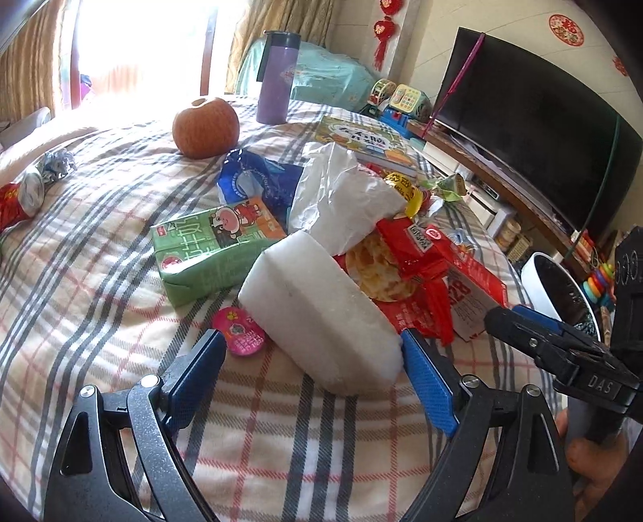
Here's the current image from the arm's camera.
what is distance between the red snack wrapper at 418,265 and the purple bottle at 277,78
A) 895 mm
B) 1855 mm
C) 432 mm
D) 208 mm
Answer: C
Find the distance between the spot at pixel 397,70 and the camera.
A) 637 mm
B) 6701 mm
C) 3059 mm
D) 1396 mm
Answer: D
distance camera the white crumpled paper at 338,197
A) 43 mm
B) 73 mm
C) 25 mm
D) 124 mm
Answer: D
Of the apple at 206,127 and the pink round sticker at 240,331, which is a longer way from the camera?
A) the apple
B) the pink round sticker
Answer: A
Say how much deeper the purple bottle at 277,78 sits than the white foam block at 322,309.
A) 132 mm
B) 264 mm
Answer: B
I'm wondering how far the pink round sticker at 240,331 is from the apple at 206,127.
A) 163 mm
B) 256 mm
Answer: B
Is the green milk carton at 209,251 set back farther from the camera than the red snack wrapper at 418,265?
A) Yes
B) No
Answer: A
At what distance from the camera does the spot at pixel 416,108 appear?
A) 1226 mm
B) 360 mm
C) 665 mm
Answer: A
